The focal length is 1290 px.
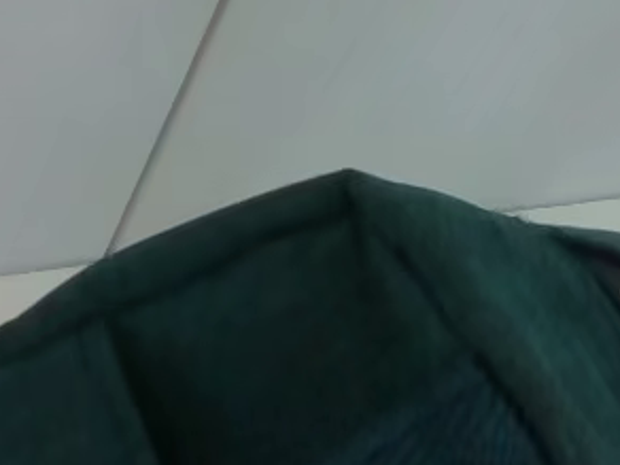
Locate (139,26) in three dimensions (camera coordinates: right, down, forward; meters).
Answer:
(-0.058, -0.070, 0.436)

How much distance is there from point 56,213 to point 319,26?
12.2cm

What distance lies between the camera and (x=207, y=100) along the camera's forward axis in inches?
19.12

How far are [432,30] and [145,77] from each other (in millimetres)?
134

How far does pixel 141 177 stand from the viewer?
1.635 ft

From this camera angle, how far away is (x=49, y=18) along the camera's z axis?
0.412 m

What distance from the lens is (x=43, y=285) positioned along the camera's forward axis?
502mm

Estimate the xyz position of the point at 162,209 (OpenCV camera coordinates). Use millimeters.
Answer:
(-60, -9, 521)

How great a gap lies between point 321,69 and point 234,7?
0.064 m

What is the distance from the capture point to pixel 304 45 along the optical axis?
0.492 metres

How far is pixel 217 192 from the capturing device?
53.3cm

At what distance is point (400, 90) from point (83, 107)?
0.506ft

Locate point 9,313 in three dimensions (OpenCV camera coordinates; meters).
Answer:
(-0.113, 0.030, 0.484)

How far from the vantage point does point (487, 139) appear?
2.036ft

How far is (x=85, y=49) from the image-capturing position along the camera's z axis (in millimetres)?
431

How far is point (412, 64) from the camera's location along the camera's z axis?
0.541m

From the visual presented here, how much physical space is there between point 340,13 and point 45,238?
0.142 m
